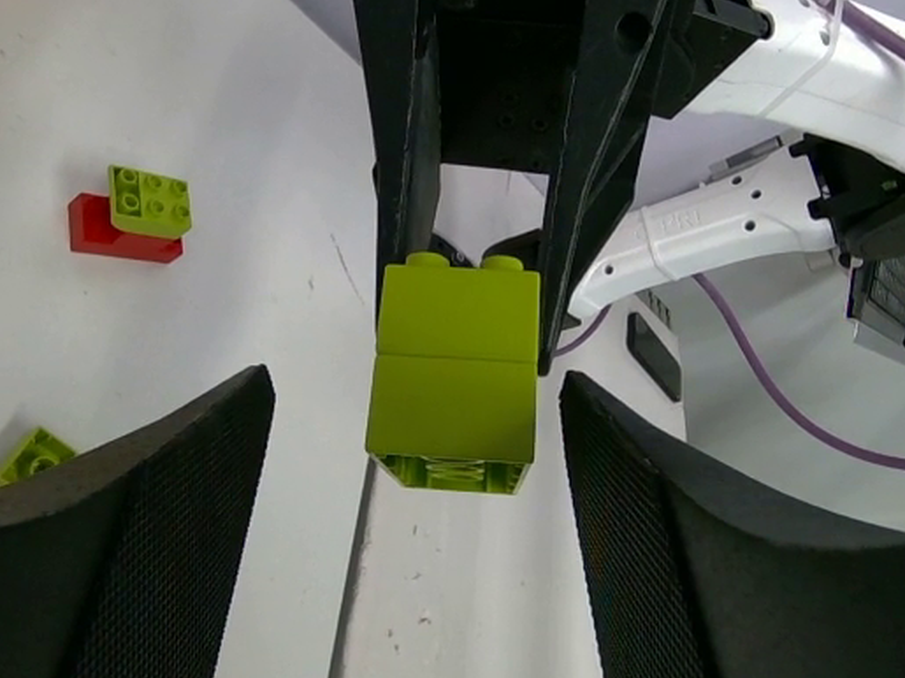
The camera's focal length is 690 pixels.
my fingertips and the lego at 43,452: how far apart?
(A) 0.175 metres (B) 0.481 metres (C) 0.290 metres
C
Where does the lime green brick at 148,202 sit, left or right, with respect to the gripper?
(A) right (B) left
B
Which way is the small red plastic brick at 94,234 from the gripper, left or right?
(A) left (B) right
A
What's the along-axis gap between the gripper tips and the small red plastic brick at 94,234?
(A) 0.114 metres (B) 0.204 metres
B
How far forward along the approach axis does the lime green brick at 148,202 sit relative to the gripper's fingertips?
(A) 0.209 metres (B) 0.332 metres
A
